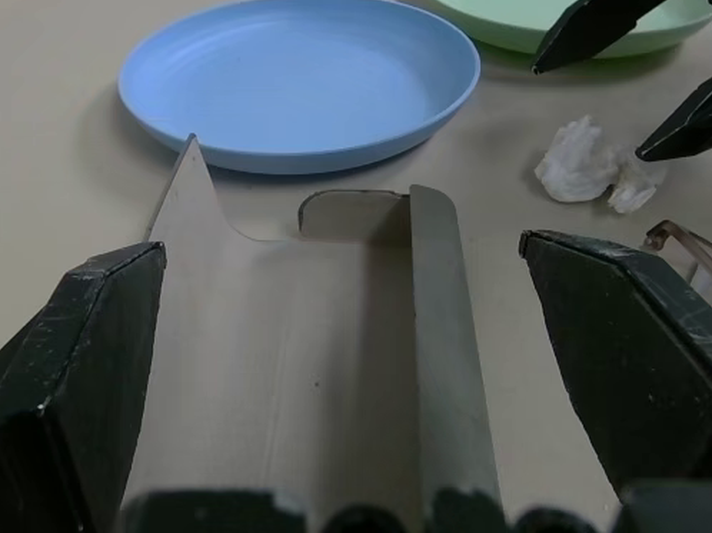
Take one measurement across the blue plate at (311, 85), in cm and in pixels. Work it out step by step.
Physical size ≈ 17.6 cm
Opposite edges: (117, 85), (476, 85)
Size in the image = 476 - 117 = 359 px
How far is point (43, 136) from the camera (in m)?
0.284
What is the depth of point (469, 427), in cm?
13.0
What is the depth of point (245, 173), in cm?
25.2
